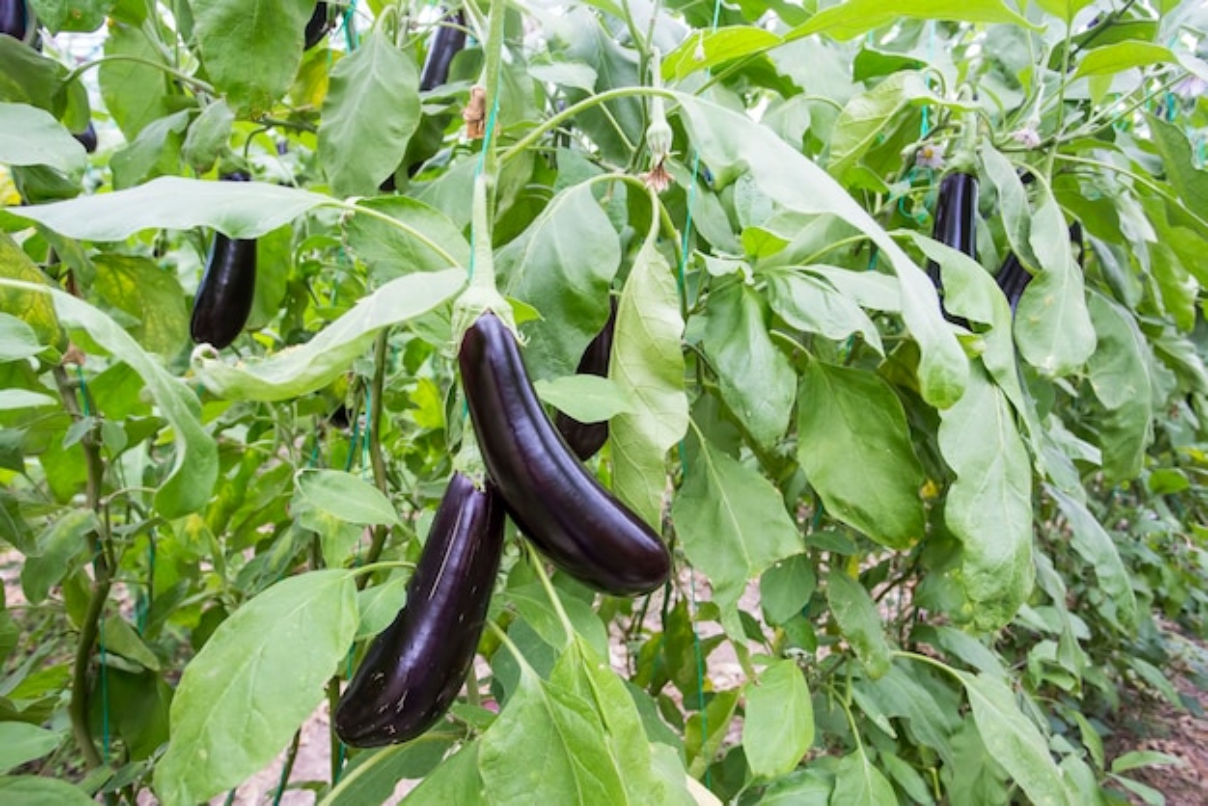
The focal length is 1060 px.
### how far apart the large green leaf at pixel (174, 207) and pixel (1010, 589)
65.2 centimeters

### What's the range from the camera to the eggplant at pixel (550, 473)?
60.2 centimeters

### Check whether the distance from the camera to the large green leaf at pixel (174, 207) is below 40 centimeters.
no

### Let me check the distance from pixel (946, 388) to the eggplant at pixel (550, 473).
26.9 centimeters

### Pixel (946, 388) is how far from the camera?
68.3 centimeters

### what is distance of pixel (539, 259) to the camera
77.7 centimeters

